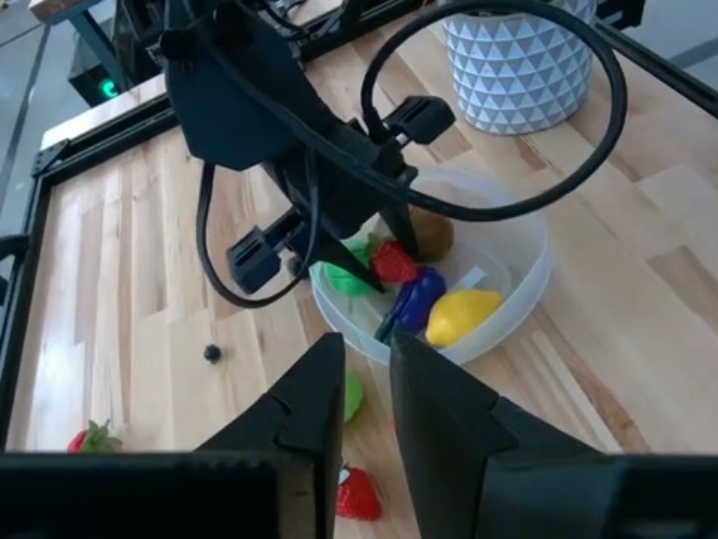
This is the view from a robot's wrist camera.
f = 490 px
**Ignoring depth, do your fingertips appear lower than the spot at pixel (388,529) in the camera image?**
No.

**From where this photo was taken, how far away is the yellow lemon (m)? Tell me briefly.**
0.330 meters.

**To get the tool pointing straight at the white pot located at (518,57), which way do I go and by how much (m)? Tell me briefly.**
Just 0.148 meters to the right and 0.089 meters up.

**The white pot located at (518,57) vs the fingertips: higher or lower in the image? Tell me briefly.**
In the image, the white pot located at (518,57) appears higher than the fingertips.

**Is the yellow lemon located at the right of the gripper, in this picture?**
yes

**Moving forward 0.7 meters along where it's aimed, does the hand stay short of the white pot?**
no

